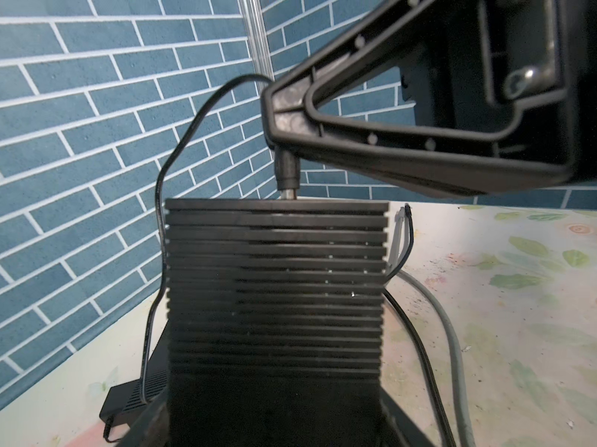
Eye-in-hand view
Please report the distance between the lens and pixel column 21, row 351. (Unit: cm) 32.8 cm
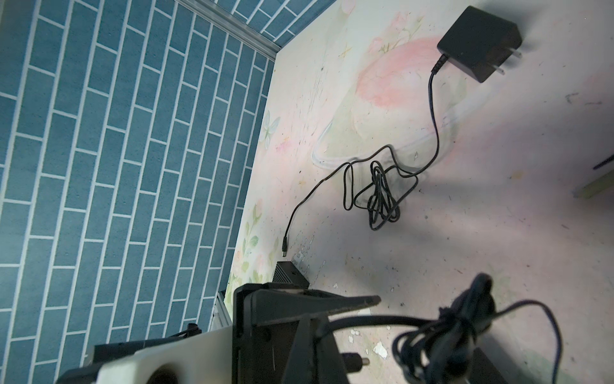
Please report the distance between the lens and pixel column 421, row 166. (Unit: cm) 22.5 cm
